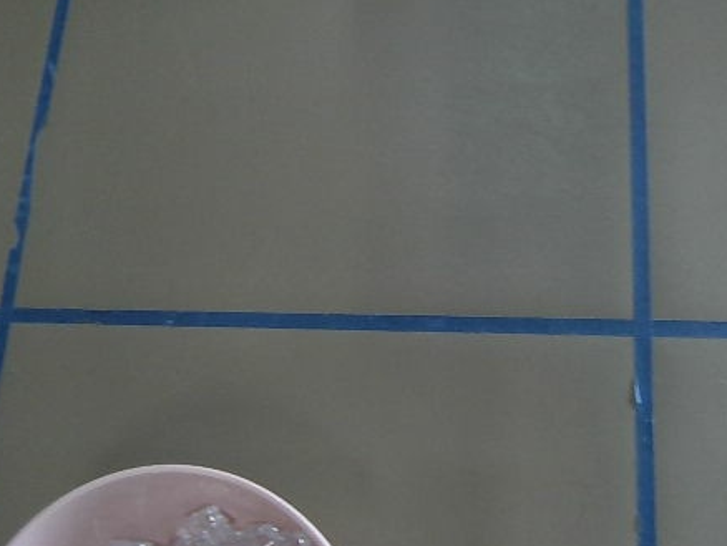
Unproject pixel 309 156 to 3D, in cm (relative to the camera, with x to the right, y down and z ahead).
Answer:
(-3.5, -7.6, 51.1)

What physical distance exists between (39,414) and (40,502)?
0.05m

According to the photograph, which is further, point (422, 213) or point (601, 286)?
point (422, 213)

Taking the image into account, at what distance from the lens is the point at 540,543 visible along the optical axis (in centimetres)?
41.3

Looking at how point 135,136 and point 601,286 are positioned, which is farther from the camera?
point 135,136

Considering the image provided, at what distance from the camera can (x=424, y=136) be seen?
0.50 m

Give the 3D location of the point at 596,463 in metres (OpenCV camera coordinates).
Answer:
(0.132, 0.108, 0.420)

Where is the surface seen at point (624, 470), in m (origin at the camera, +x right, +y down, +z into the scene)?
(0.147, 0.111, 0.416)

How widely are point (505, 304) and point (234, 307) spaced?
16.9cm

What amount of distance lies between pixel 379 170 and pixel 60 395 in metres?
0.24

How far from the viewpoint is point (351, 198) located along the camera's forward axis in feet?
1.63

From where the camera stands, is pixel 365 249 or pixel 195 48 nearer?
pixel 365 249

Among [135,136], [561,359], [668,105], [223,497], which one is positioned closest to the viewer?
[223,497]

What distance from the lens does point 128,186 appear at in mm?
529

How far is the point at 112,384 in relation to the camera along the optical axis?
490mm

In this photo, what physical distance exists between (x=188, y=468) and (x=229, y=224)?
18.6cm

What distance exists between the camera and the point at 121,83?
0.55 m

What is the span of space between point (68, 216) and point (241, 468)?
209mm

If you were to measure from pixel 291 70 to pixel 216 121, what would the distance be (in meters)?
0.06

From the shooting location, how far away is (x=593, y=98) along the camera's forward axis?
485mm

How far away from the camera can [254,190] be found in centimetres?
51.1

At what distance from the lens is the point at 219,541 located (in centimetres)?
41.1

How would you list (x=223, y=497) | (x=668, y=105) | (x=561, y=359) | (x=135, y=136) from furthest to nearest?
(x=135, y=136) > (x=668, y=105) > (x=561, y=359) > (x=223, y=497)
